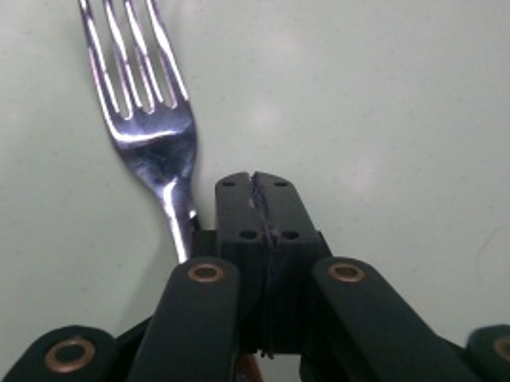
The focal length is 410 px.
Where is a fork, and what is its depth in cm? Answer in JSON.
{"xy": [145, 111], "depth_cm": 11.7}
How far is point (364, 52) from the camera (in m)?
0.129
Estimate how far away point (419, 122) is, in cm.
12.6
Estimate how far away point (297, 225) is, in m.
0.084
